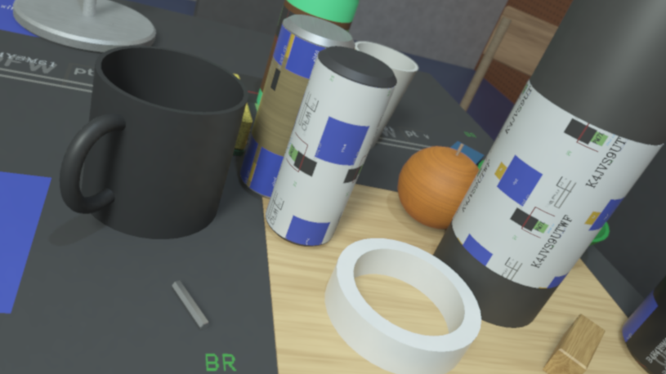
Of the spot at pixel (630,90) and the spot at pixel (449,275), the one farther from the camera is the spot at pixel (449,275).
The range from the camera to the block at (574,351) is 34.7 centimetres.
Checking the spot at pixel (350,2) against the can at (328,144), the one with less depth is the can at (328,144).
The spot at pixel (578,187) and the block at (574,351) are 11.0 centimetres apart.
